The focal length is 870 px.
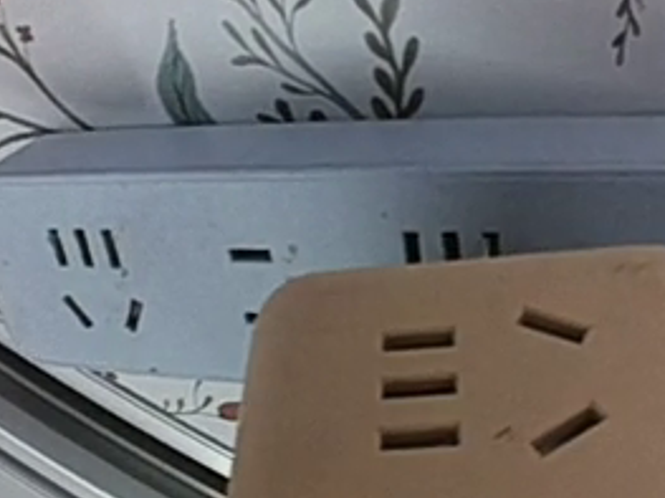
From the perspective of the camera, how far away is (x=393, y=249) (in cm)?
13.8

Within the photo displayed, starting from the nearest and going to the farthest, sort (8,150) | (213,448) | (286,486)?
(286,486)
(8,150)
(213,448)

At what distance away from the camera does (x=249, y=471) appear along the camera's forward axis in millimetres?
85

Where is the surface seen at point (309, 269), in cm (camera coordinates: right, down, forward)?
(-0.4, 0.3, 14.4)

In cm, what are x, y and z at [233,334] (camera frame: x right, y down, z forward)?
(-1.8, 1.6, 15.7)

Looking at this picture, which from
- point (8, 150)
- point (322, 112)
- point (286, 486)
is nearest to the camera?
point (286, 486)

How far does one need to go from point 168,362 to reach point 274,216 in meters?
0.04

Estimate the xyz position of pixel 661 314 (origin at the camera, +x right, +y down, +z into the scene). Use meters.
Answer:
(0.035, 0.007, 0.087)

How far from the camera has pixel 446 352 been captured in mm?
90

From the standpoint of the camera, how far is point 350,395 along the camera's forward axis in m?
0.09

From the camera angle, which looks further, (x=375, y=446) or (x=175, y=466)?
(x=175, y=466)

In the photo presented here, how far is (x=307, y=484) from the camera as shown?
81mm

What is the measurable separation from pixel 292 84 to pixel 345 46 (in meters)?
0.01

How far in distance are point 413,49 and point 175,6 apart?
4.7 centimetres

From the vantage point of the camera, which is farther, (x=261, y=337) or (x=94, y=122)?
(x=94, y=122)

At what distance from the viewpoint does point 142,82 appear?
0.17m

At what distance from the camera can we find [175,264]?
0.503ft

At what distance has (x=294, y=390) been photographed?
90 millimetres

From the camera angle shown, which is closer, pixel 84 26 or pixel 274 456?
pixel 274 456

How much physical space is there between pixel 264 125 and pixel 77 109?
1.81 inches

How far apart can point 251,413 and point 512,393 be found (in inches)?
1.09

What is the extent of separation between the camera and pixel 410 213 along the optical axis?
0.440ft
